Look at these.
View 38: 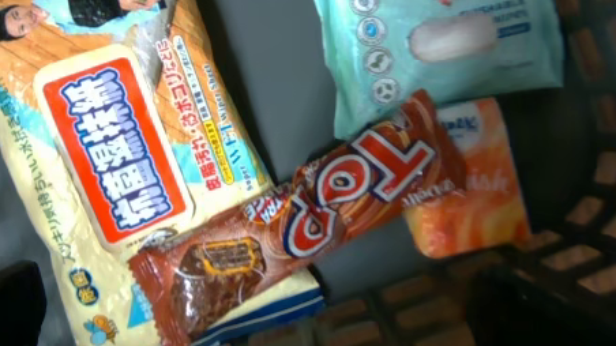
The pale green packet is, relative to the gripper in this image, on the right.
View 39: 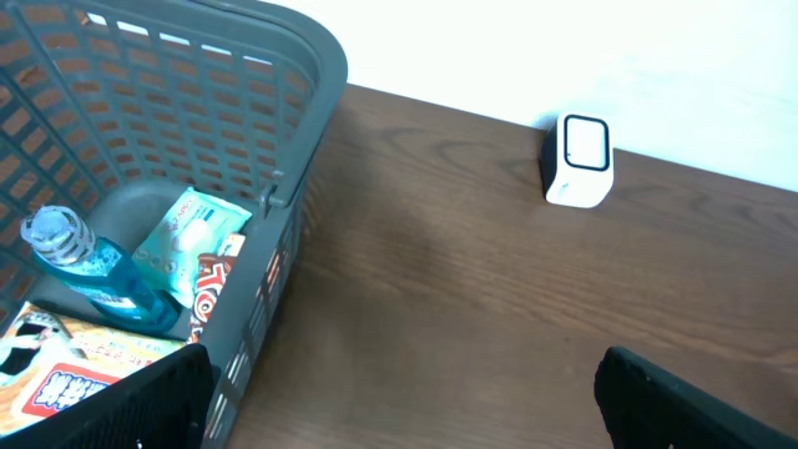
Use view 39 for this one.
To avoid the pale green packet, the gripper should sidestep right.
